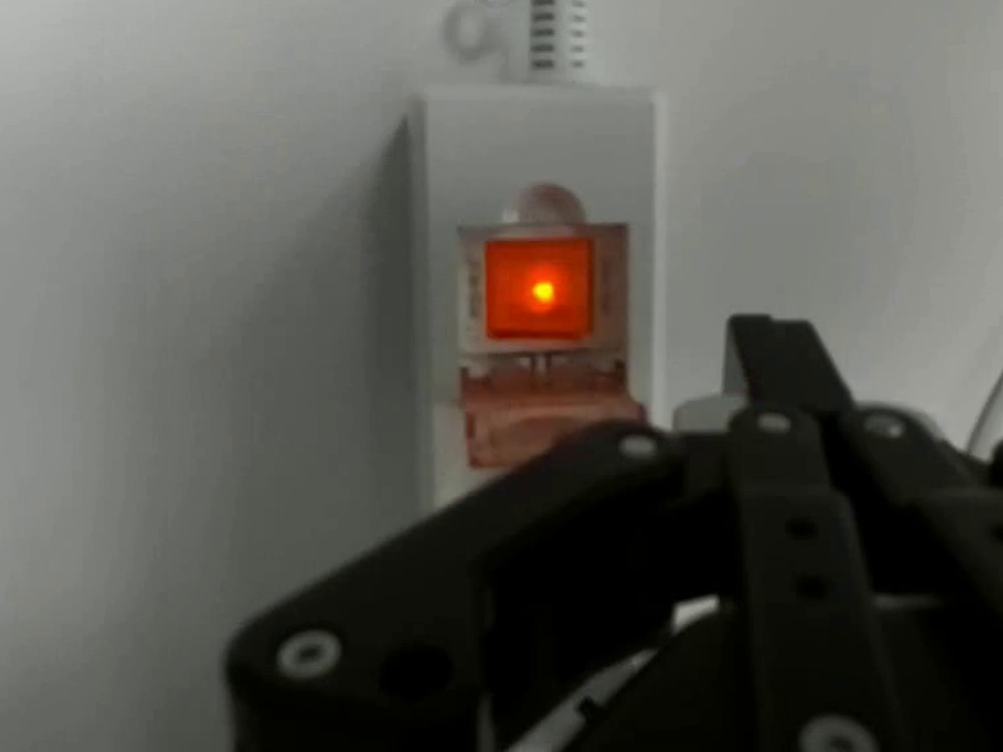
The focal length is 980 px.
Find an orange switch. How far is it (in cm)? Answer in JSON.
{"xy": [537, 268], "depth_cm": 18.4}
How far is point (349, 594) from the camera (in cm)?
9.3
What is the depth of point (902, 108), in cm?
23.4
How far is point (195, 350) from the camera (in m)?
0.213
